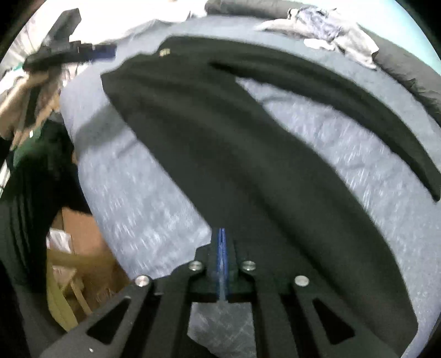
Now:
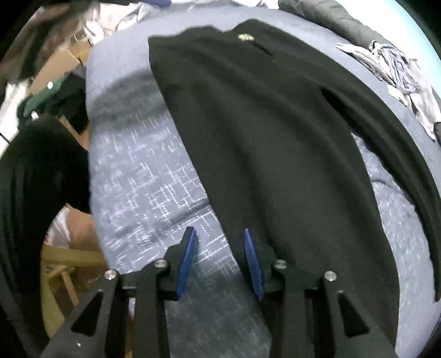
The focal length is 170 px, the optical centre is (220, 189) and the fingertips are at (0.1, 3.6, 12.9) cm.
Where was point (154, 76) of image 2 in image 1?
[112, 104]
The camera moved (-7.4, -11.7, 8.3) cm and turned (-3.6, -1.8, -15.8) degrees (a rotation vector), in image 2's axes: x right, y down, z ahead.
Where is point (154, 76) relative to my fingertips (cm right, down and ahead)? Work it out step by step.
In image 1: (112, 104)
Lens distortion: too large to triangulate
Depth by eye ≈ 21.0 cm
Right of the camera ≈ -10.4 cm
Down from the camera ≈ -17.7 cm
Offset = (right, down, depth) - fingertips = (-10.4, -17.7, 21.0) - (0.1, 3.6, 12.9) = (-10.5, -21.3, 8.1) cm
If I closed now, would that point be between the fingertips? no
